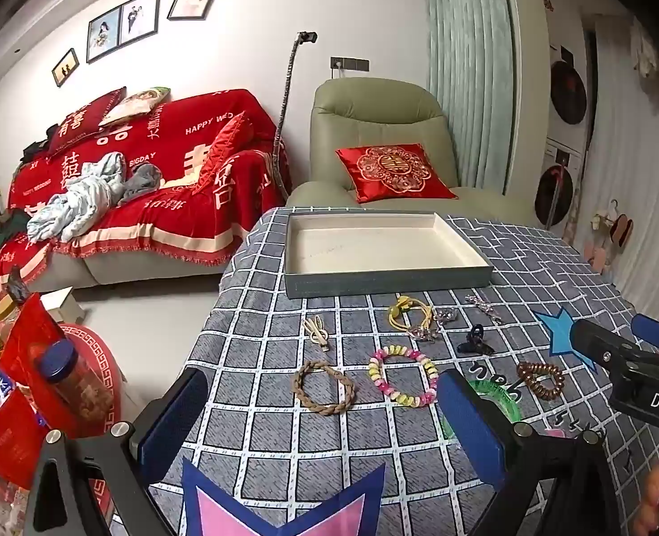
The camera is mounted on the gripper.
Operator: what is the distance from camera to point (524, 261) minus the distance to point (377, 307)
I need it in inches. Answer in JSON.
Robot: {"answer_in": 4.3}
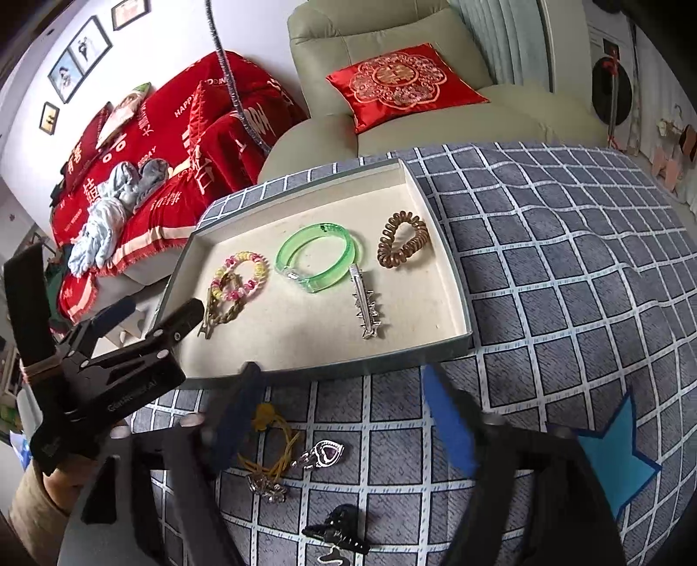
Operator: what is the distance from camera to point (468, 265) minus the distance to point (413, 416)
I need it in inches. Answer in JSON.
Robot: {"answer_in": 1.8}
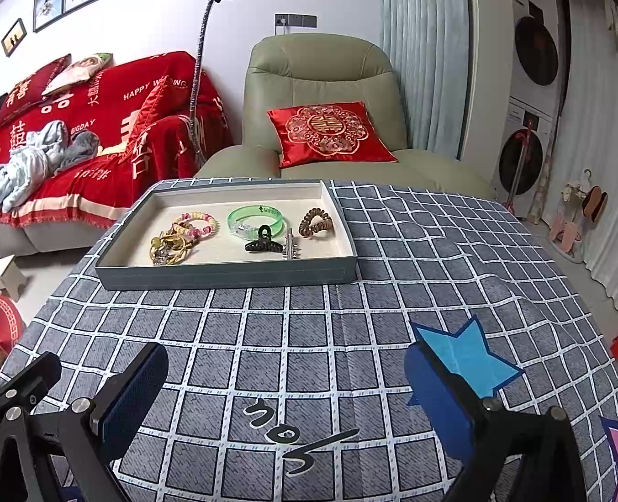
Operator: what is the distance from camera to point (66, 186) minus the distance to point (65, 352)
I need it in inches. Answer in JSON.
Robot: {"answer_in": 25.0}
